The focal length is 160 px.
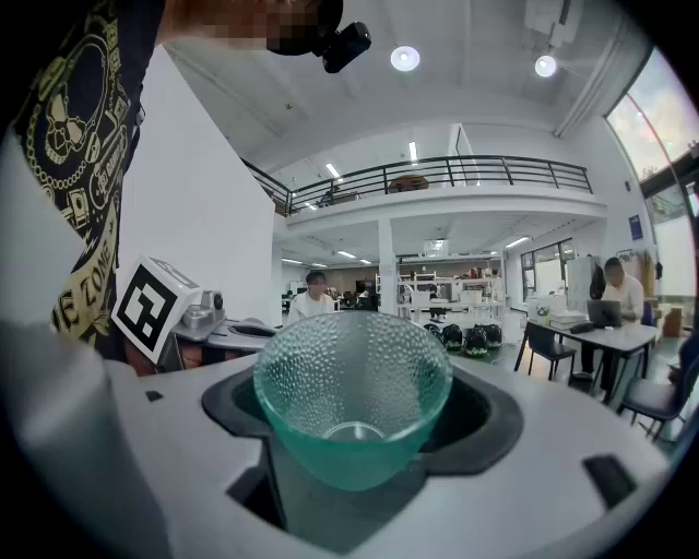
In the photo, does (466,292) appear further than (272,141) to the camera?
No

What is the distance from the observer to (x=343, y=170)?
19.175 ft

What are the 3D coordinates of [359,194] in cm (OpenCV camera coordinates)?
(13.2, -188.7, 356.2)

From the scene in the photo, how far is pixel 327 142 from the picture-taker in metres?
3.742

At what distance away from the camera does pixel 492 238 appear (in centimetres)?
420.6

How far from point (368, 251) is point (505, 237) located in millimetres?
4732

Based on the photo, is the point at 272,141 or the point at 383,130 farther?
the point at 272,141

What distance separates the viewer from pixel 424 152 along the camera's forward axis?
15.102 feet

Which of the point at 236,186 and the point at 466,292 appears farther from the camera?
the point at 466,292

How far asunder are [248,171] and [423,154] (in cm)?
583.4

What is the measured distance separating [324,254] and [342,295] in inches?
96.39

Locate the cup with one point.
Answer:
(353, 404)

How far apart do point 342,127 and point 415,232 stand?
3.453m

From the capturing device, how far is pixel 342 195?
360.9 cm

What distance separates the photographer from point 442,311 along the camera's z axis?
22.174 ft

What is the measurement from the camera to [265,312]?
1.534 m

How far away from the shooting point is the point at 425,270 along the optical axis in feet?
24.039

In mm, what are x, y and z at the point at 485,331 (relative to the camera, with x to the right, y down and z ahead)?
(2047, 855, 2098)
